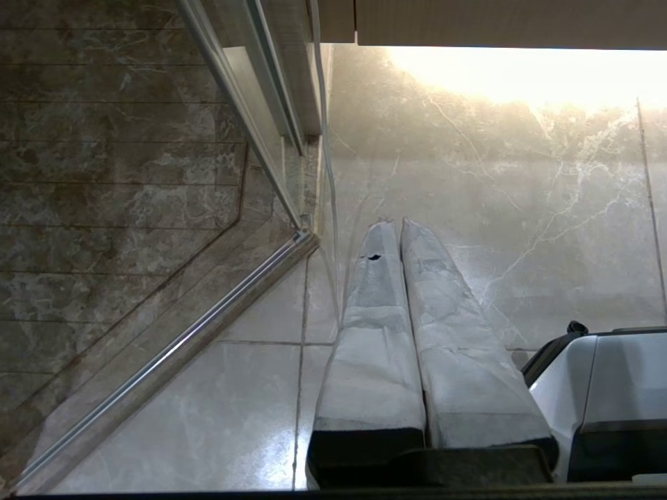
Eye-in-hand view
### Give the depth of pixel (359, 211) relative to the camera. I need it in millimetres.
631 mm

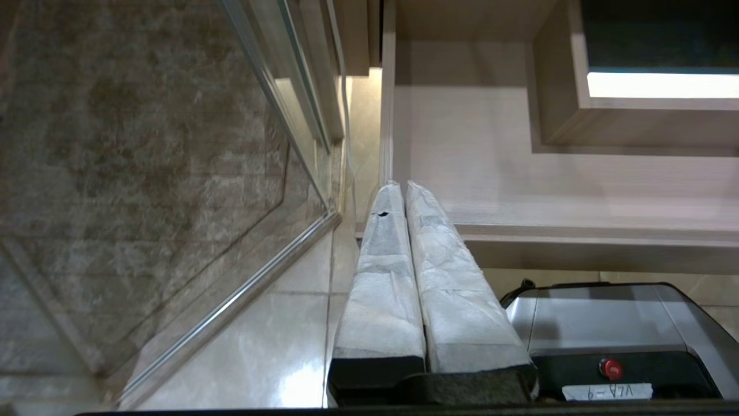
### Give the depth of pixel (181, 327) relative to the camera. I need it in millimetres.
629 mm

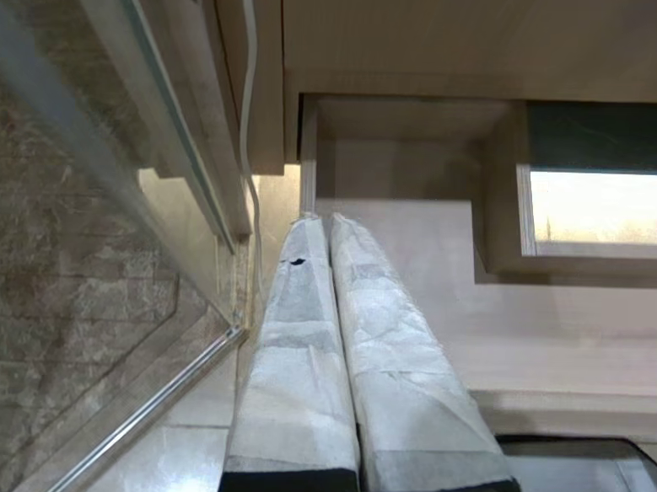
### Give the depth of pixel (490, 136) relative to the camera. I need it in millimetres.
646 mm

